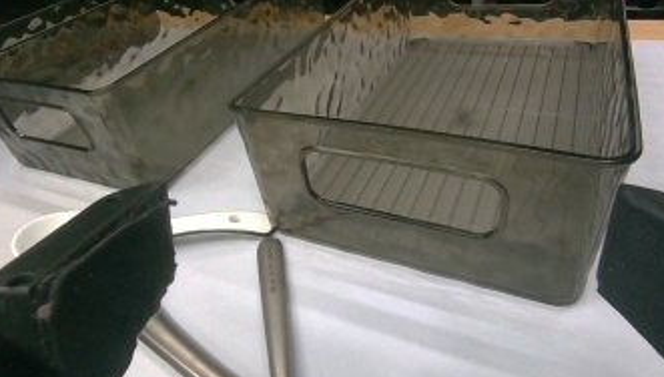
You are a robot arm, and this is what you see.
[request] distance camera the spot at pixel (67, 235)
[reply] 0.069 meters
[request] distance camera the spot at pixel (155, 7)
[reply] 0.425 meters
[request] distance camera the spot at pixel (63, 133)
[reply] 0.360 meters
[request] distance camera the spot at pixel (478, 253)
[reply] 0.178 meters
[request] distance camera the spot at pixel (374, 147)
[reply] 0.165 meters
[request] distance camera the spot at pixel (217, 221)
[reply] 0.232 meters
